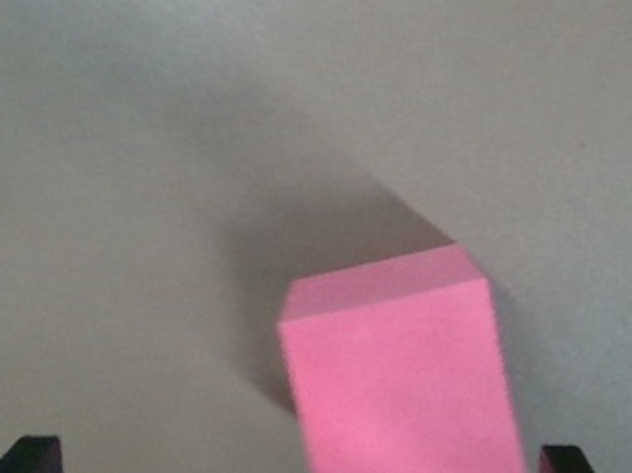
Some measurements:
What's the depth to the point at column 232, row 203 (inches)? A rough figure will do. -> 11
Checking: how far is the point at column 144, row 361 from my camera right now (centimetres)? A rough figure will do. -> 29
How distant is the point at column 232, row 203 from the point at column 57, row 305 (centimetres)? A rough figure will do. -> 7
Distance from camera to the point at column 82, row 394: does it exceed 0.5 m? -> no
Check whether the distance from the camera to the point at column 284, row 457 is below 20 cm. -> no
